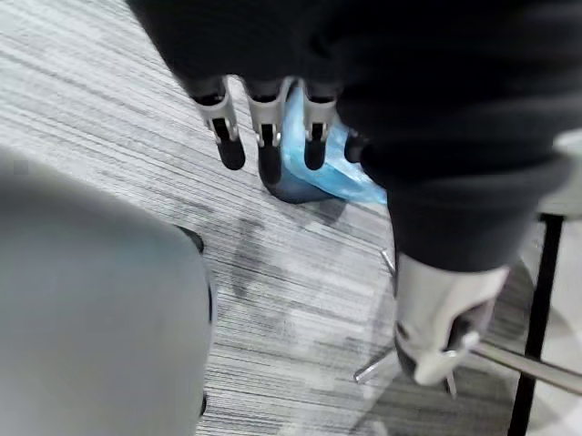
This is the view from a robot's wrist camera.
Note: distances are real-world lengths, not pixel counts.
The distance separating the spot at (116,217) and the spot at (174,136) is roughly 45.6cm.
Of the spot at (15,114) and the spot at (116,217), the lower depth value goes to the spot at (116,217).
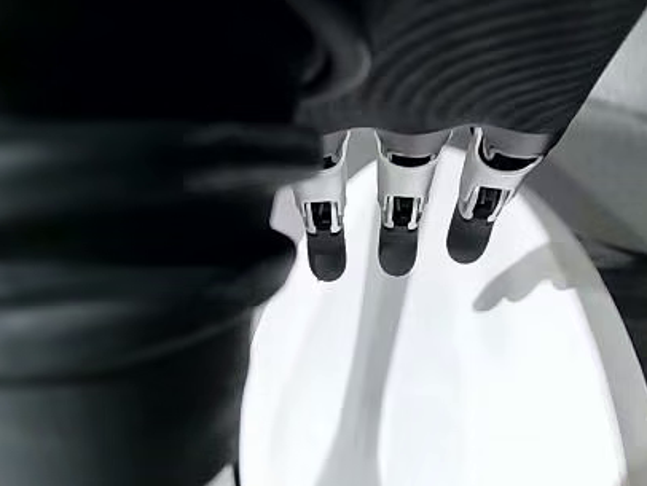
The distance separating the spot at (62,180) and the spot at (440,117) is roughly 5.4cm.
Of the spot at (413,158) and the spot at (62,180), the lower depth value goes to the spot at (62,180).
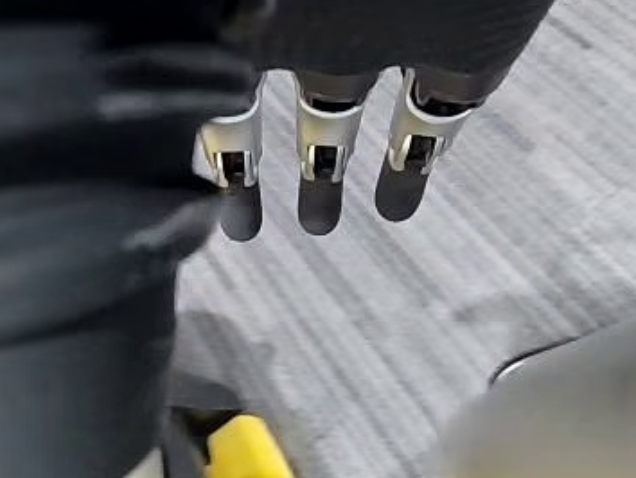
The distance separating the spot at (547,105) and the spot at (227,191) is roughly 55.3cm.
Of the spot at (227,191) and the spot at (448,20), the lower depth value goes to the spot at (448,20).
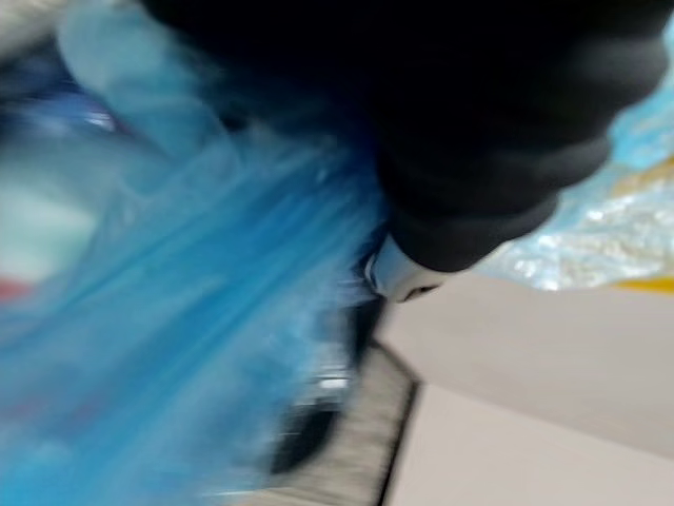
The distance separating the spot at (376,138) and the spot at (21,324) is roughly 12.2cm.
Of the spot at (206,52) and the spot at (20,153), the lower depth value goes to the spot at (206,52).
